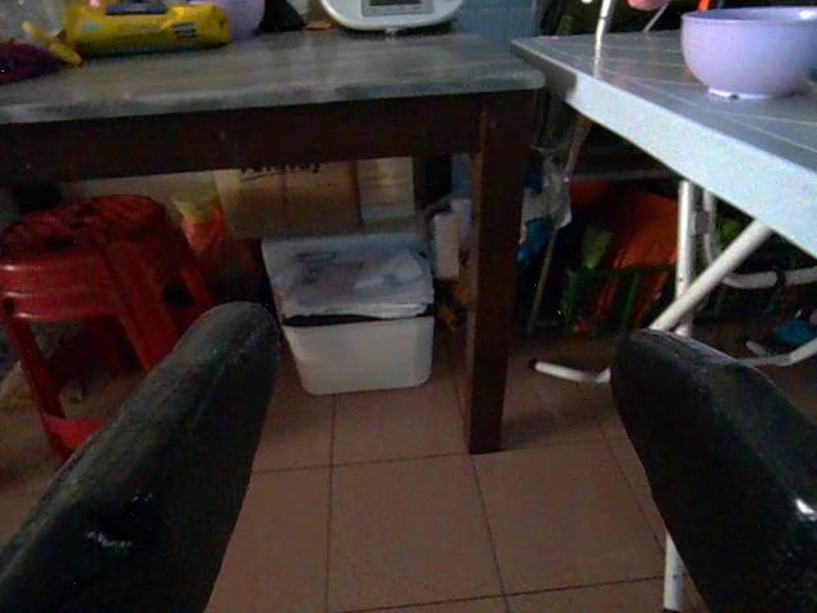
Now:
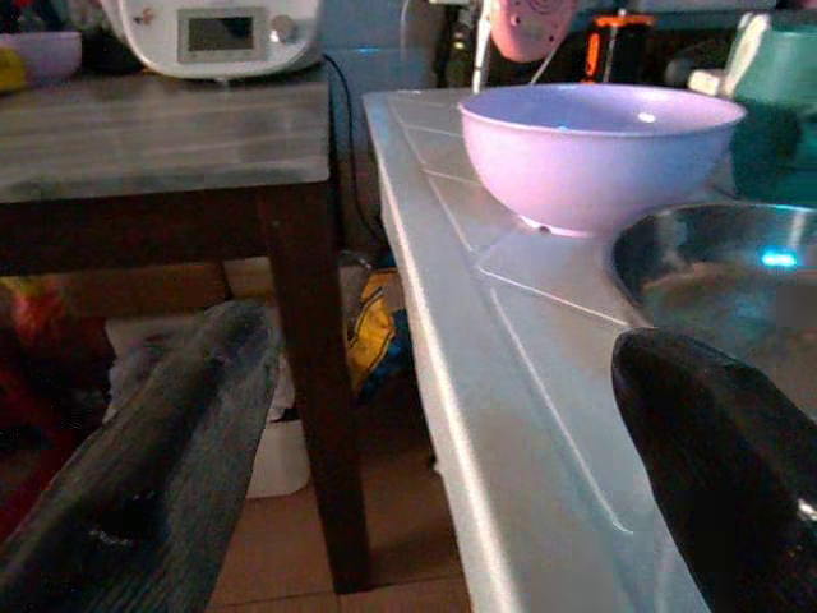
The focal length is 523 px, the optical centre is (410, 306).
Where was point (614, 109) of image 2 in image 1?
[773, 24]
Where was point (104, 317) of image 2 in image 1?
[259, 238]
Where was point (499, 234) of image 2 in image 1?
[707, 101]
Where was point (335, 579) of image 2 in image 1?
[469, 442]
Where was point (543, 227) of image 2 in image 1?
[733, 95]
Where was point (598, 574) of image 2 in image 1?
out of view
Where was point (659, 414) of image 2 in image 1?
on the gripper
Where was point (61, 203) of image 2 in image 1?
[362, 103]
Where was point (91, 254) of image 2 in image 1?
[365, 145]
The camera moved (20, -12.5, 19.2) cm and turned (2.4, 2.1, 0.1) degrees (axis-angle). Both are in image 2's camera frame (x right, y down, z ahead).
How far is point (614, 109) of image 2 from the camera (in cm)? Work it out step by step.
Match in image 1: (773, 24)
Lens distortion: small
With the camera's turn undone = (773, 24) rotated by (-2.4, -2.1, -0.1) degrees = (738, 57)
Shift in x = 738 − 614 = 124 px
Pixels from centre = 738 − 410 = 328 px
Depth = (focal length × move right − pixels from centre × move ahead) / shift = (523 × 20 − 328 × 19.2) / 124 = (10460 − 6297.6) / 124 = 4162.4 / 124 = 33.6 cm
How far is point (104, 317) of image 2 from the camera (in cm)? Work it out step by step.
Match in image 1: (259, 238)
Lens distortion: small
With the camera's turn undone = (259, 238) rotated by (-2.4, -2.1, -0.1) degrees = (239, 260)
Shift in x = 239 − 104 = 135 px
Pixels from centre = 239 − 410 = -171 px
Depth = (focal length × move right − pixels from centre × move ahead) / shift = (523 × 20 − (-171) × 19.2) / 135 = (10460 − (-3283.2)) / 135 = 13743.2 / 135 = 101.8 cm
